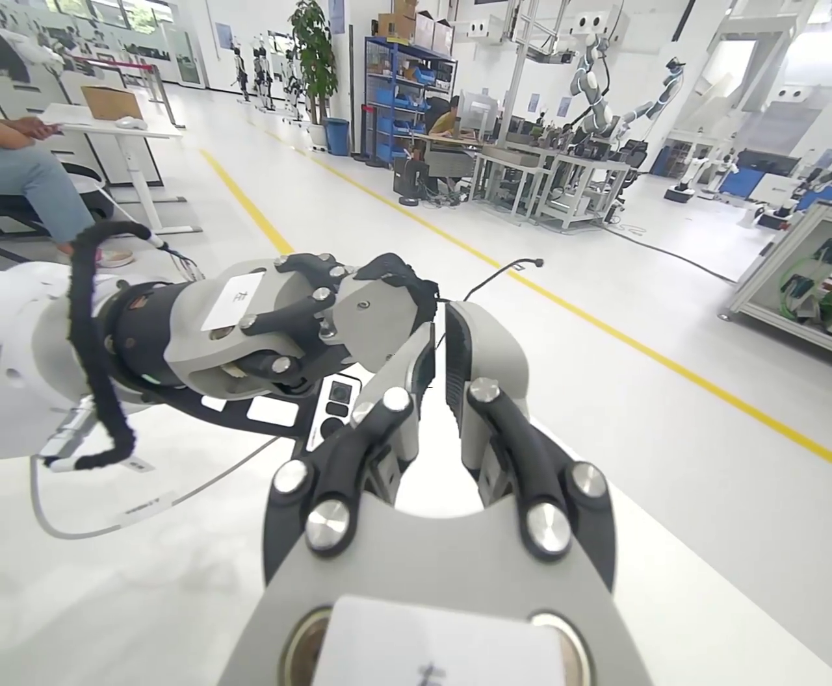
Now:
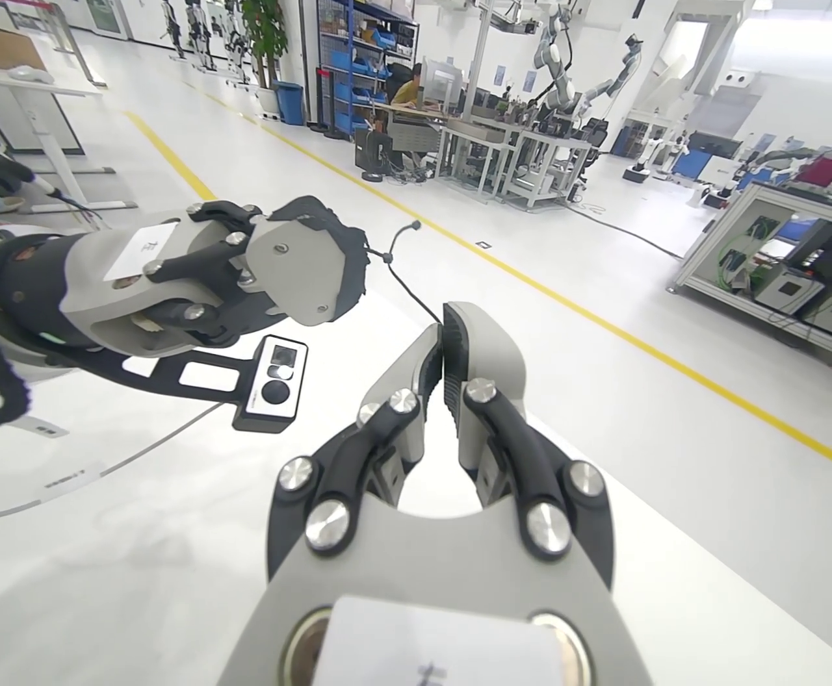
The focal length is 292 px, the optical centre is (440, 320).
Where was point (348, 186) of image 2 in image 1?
[386, 211]
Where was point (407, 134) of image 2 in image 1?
[443, 161]
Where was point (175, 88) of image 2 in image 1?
[240, 127]
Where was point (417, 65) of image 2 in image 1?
[455, 97]
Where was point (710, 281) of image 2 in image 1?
[771, 308]
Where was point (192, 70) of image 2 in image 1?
[255, 111]
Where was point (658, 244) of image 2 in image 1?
[707, 267]
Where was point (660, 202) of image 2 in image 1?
[706, 222]
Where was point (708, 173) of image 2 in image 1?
[761, 192]
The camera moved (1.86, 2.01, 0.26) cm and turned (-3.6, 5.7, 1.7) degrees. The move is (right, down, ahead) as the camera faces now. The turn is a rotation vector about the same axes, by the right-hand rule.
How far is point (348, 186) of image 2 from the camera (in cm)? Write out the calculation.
Match in image 1: (386, 211)
Lens distortion: small
Without the rotation = (386, 211) rotated by (3.6, -5.7, -1.7) degrees = (350, 189)
Parallax in y = 189 − 186 = 3 px, too small to triangulate
Depth by eye ≈ 318.4 cm
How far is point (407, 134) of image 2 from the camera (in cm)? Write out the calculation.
Match in image 1: (443, 161)
Lens distortion: small
Without the rotation = (443, 161) rotated by (3.6, -5.7, -1.7) degrees = (408, 136)
Parallax in y = 136 − 134 = 2 px, too small to triangulate
Depth by eye ≈ 375.8 cm
